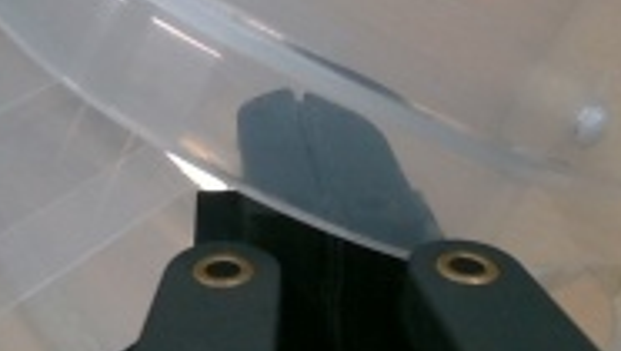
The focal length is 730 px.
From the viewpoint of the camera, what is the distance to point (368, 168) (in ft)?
0.288

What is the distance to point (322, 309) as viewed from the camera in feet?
0.280

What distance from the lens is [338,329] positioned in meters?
0.085

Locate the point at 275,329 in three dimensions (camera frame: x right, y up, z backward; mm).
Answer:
(-3, -13, -65)

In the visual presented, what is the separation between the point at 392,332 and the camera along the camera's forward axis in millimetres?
85

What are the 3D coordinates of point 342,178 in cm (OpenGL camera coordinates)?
(0.4, 0.0, -8.7)

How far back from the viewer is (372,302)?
8.5 cm

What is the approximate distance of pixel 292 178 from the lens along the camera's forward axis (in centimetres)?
8.7

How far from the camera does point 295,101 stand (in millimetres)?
89

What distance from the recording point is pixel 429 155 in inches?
3.53

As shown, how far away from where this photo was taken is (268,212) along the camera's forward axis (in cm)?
8.8
